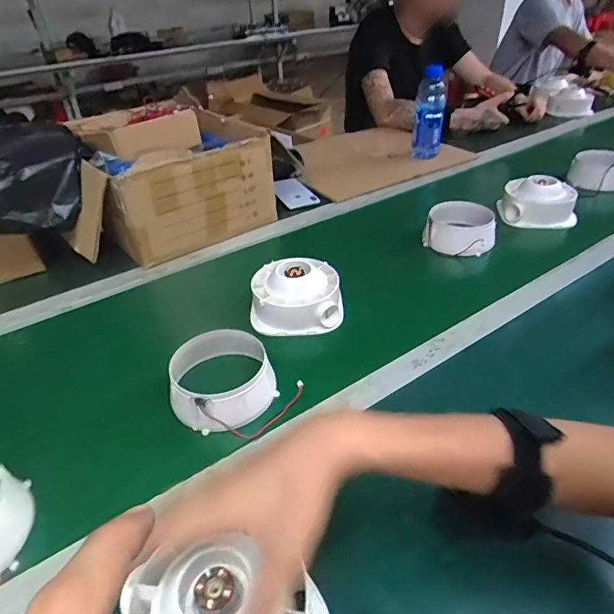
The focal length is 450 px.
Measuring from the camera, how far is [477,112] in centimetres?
124.5

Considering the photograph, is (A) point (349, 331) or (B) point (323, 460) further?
(A) point (349, 331)

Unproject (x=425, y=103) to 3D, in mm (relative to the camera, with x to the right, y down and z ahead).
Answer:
(280, -484, 1068)

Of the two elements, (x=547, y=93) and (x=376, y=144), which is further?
(x=547, y=93)

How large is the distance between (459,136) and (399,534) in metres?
1.213

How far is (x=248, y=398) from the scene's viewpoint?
20.01 inches

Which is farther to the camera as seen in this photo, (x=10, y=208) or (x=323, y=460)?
(x=10, y=208)

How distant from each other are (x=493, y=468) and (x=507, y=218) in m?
0.710

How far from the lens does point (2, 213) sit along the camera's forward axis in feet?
2.090

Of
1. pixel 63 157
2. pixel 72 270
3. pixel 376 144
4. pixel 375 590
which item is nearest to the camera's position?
pixel 375 590

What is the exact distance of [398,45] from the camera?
59.04 inches

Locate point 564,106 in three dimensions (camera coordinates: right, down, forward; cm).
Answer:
(78.9, -61.6, 138.0)

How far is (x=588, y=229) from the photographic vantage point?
3.765 feet

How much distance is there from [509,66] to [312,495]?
2132 mm

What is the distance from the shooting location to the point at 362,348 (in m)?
1.027

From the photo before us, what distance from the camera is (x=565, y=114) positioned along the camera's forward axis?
1.360 meters

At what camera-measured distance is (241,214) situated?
85.8 centimetres

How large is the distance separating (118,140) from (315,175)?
1.958 feet

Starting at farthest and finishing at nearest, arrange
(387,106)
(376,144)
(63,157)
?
(387,106) → (376,144) → (63,157)

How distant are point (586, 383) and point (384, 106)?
3.387 feet

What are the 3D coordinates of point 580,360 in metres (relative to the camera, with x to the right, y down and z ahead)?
(0.389, 0.075, 0.640)

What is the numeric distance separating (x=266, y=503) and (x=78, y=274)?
0.672 metres

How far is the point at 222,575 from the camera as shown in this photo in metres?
0.318
